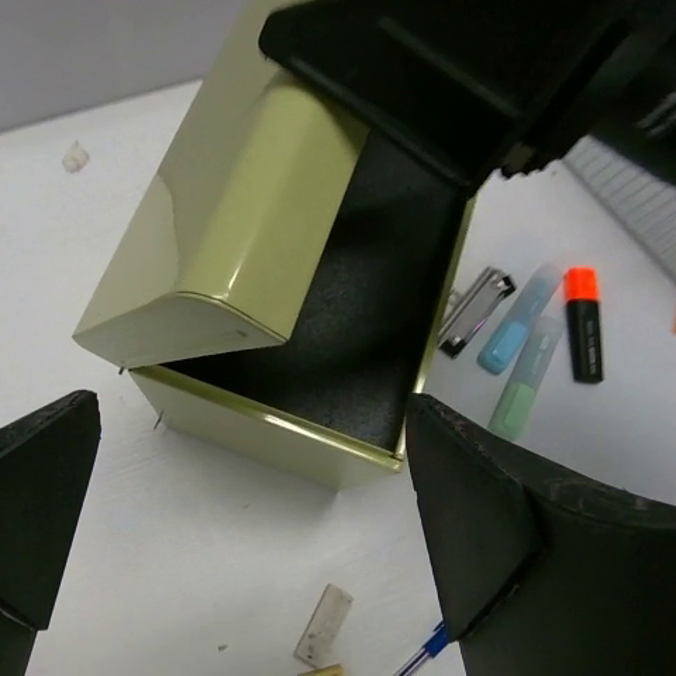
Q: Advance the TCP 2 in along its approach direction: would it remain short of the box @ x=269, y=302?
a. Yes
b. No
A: b.
